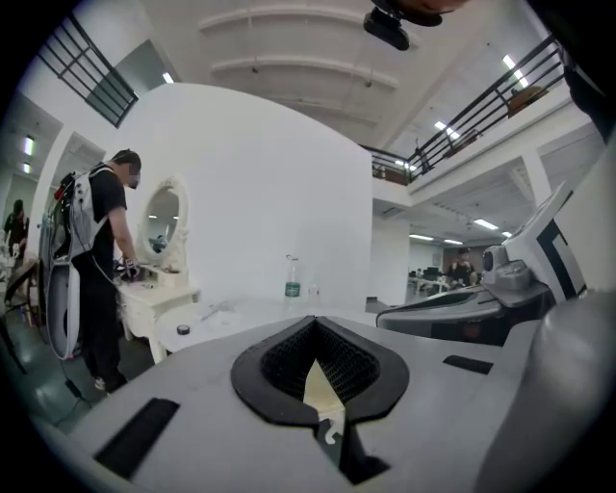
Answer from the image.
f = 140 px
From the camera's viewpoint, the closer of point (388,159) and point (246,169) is point (246,169).
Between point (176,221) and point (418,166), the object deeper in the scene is point (418,166).
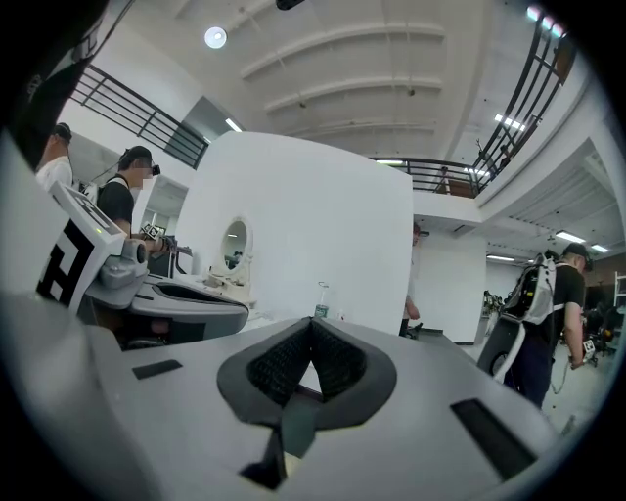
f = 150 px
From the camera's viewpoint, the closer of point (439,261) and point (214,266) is point (214,266).
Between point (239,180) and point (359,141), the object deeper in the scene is point (359,141).
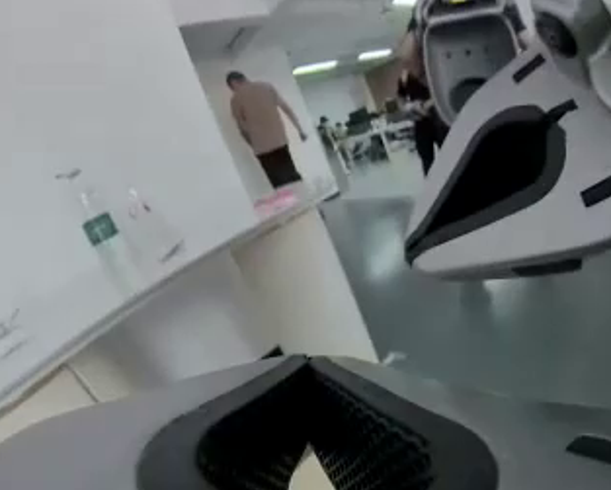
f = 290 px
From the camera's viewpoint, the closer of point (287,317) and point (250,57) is point (287,317).
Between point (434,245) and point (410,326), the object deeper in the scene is point (410,326).
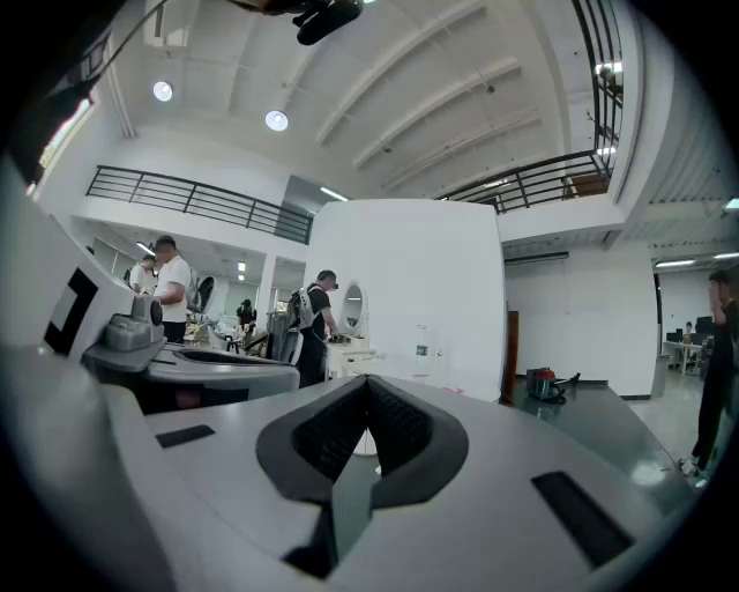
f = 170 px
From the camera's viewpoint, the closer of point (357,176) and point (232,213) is point (232,213).
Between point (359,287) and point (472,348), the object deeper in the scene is point (359,287).
